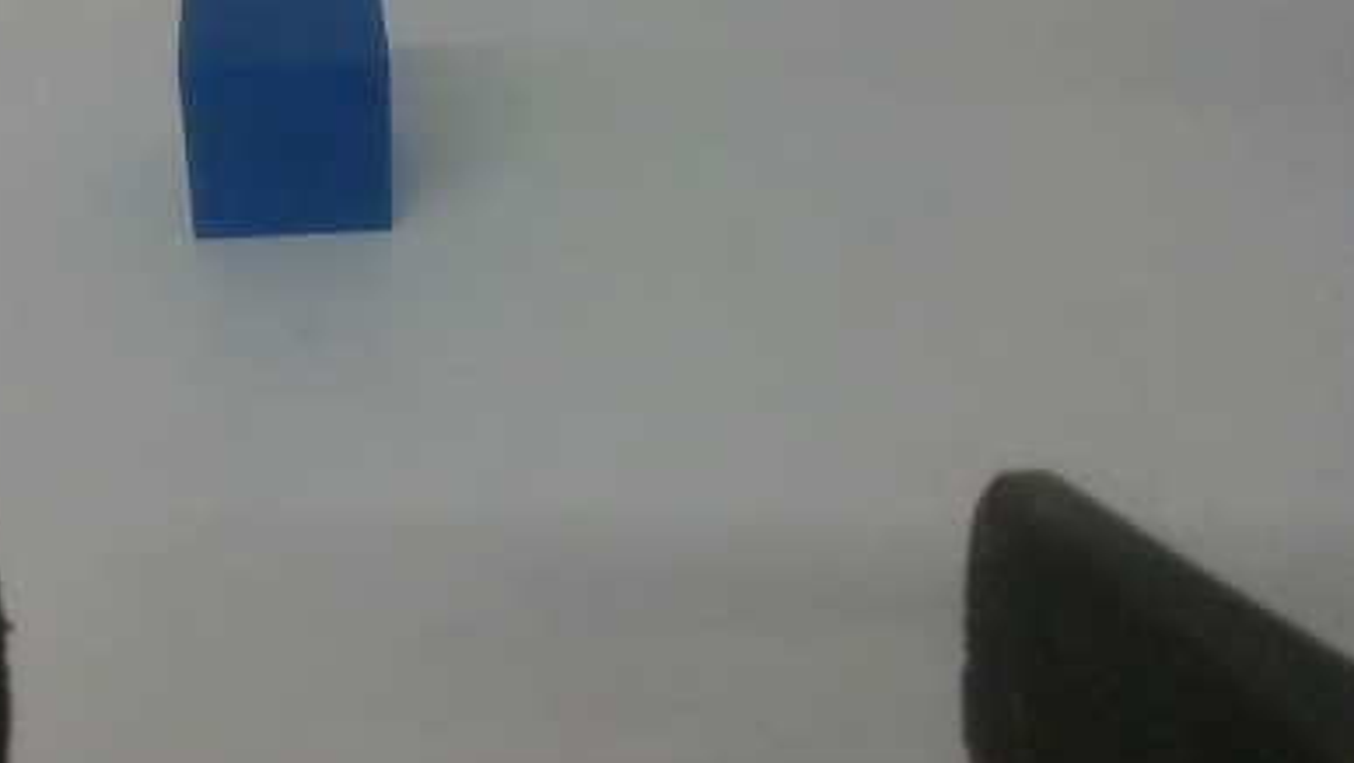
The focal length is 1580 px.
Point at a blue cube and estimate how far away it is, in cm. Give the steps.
Location: (281, 99)
Opposite edges: (183, 105), (390, 99)
Apparent size = sqrt((390 - 183)**2 + (105 - 99)**2) = 207 px
Actual size ~ 4.9 cm
Depth = focal length * actual size / apparent size = 1580 * 4.9 / 207 = 37.4 cm
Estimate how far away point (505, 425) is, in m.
0.346
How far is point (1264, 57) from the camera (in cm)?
48.4
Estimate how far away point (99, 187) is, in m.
0.423
